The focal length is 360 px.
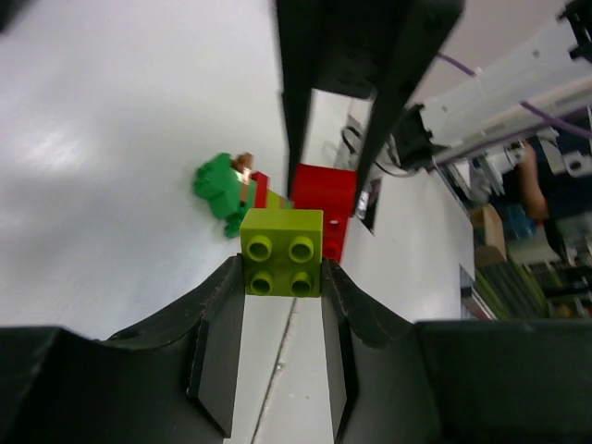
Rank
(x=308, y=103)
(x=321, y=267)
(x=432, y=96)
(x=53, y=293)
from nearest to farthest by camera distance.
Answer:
(x=321, y=267), (x=308, y=103), (x=53, y=293), (x=432, y=96)

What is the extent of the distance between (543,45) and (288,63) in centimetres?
37.6

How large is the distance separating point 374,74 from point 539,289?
6105 mm

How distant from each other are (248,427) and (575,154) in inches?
37.21

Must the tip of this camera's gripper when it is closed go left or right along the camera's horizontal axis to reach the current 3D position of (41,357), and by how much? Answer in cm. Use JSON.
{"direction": "left", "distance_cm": 1.9}

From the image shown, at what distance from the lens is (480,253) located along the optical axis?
9.029 feet

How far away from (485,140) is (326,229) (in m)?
0.777

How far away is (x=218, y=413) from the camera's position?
0.095 meters

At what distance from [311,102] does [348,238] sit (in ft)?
1.302

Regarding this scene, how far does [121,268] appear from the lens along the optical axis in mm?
308

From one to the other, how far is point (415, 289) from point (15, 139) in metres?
0.650

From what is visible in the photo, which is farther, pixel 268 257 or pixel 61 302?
pixel 61 302

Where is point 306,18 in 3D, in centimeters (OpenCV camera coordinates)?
(0.3, -9.2, 16.3)

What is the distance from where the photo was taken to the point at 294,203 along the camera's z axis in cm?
20.7

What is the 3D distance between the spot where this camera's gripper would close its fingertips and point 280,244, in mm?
15

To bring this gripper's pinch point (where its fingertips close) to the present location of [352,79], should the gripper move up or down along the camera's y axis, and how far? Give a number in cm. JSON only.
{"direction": "up", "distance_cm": 10.6}

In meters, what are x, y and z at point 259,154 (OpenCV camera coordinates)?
(-0.053, -0.089, 0.479)

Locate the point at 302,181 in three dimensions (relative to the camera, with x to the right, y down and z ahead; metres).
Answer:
(0.001, -0.023, 0.203)

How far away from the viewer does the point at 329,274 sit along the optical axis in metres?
0.124

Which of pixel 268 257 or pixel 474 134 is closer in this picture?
pixel 268 257

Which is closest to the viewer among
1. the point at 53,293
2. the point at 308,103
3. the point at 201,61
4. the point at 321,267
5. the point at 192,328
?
the point at 192,328

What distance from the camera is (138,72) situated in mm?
373

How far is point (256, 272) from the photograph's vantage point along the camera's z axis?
0.467ft

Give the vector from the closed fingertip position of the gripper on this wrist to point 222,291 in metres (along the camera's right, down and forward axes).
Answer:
(-0.015, 0.002, -0.045)

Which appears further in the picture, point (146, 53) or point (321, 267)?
point (146, 53)

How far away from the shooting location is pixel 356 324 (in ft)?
0.262

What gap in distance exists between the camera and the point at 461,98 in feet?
1.598
